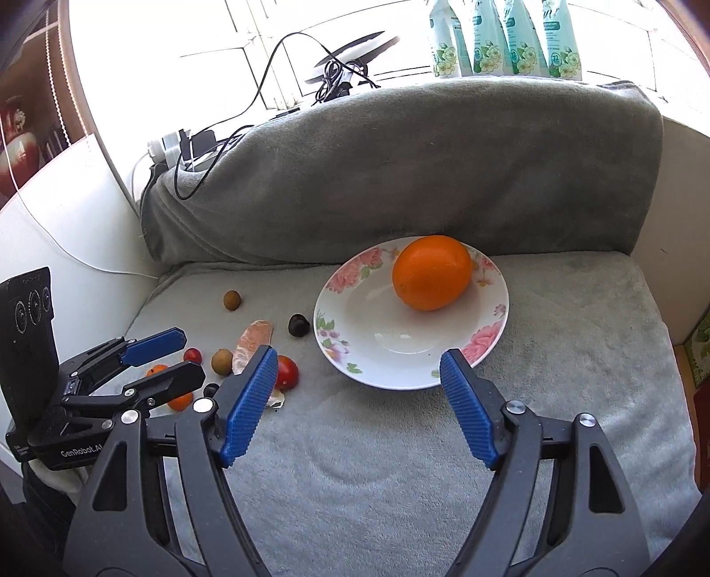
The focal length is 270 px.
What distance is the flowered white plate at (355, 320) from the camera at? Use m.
0.265 m
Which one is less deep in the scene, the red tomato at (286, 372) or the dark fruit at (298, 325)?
the red tomato
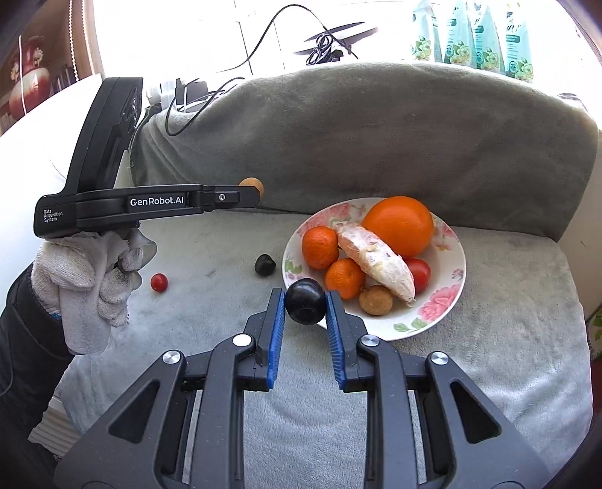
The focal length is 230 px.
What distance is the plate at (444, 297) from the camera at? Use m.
0.161 m
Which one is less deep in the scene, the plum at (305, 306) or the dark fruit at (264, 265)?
the plum
